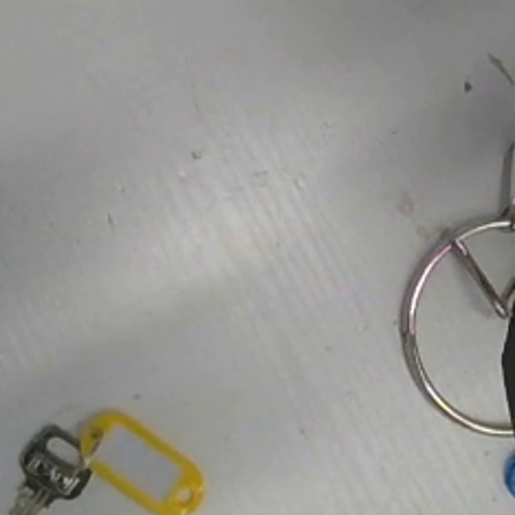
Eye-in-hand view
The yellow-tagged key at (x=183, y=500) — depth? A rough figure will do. Approximately 31 centimeters
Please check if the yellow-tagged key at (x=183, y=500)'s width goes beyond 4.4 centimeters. No
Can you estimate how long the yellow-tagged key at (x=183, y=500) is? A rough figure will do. Approximately 5 centimeters
